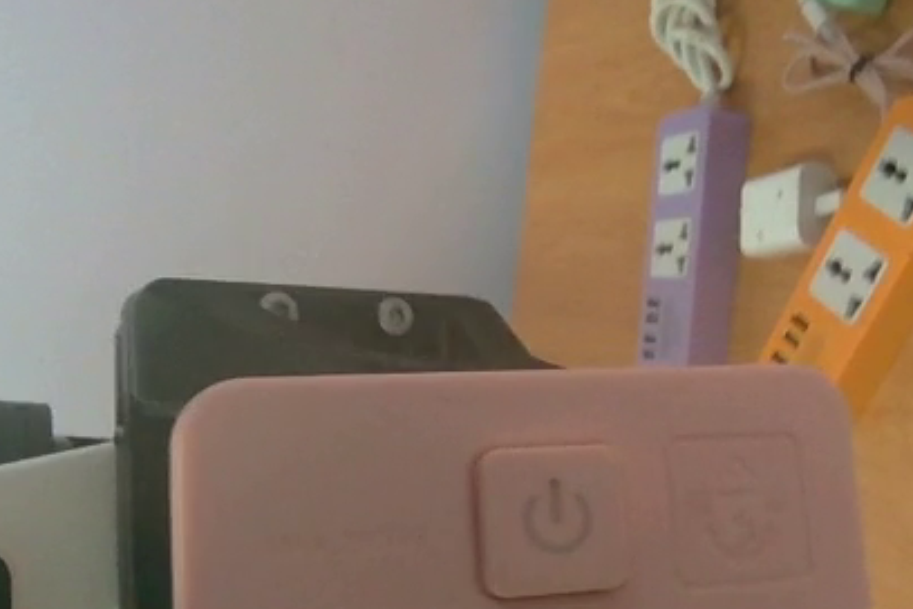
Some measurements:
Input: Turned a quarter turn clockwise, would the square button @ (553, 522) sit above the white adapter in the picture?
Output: yes
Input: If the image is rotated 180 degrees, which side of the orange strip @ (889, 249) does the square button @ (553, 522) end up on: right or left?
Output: right
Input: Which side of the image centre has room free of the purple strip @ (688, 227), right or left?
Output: left
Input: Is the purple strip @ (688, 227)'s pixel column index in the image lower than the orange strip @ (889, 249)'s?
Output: yes
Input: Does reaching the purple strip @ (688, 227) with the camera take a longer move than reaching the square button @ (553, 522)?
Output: yes
